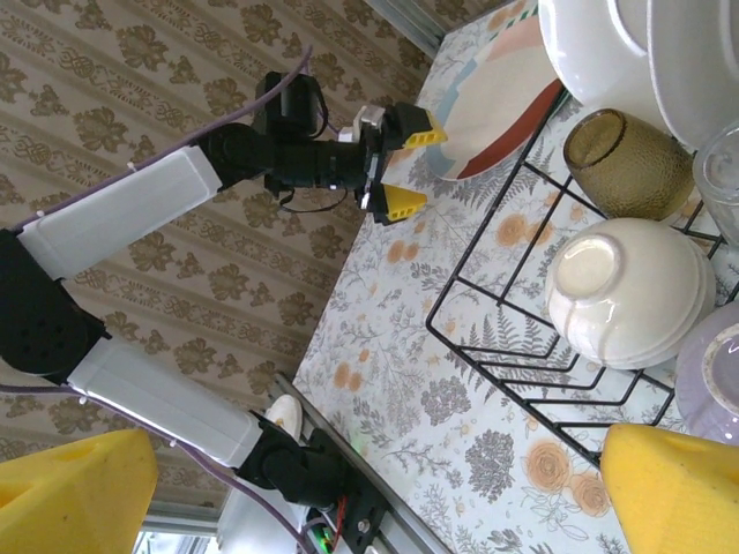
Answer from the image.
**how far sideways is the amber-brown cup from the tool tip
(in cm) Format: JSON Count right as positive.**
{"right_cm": 18.2}

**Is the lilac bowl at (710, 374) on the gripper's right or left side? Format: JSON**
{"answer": "right"}

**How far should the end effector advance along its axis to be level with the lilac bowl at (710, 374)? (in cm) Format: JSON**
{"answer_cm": 11.6}

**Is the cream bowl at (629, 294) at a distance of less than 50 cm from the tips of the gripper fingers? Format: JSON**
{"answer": true}

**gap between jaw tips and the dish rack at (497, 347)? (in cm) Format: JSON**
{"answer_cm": 39.3}

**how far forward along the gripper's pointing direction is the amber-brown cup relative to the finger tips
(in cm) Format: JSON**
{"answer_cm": 24.9}

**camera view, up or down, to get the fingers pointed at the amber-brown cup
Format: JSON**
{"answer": "up"}

